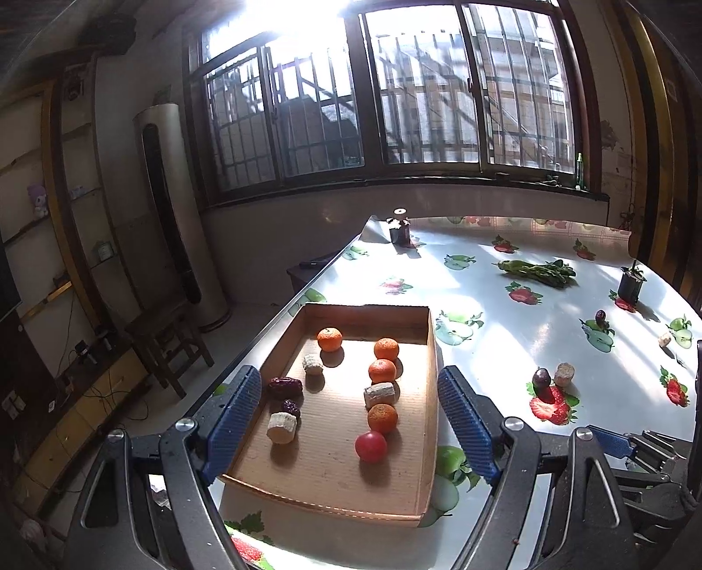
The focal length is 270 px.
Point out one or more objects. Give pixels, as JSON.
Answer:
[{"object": "pale chunk", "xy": [665, 340]}]

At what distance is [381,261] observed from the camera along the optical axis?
653 mm

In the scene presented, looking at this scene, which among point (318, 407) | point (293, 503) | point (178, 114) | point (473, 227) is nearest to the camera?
point (293, 503)

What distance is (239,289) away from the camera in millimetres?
2039

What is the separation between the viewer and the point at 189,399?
1.242 meters

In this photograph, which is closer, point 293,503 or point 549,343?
point 293,503

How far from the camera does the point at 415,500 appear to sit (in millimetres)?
183

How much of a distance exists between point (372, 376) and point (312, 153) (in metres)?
1.634

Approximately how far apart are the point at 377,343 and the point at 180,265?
1760 mm

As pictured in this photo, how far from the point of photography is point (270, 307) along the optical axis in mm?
2038

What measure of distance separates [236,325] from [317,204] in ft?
3.496

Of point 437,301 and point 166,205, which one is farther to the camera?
point 166,205

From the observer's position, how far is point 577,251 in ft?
1.821

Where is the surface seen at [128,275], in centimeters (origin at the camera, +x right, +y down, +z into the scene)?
(-148.6, -13.5, 135.8)

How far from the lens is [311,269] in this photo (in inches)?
53.81

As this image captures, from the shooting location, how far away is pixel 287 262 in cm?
176.7

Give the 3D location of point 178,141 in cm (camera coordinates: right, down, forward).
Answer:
(-117.4, -105.5, 134.9)

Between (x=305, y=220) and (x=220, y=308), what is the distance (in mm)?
990
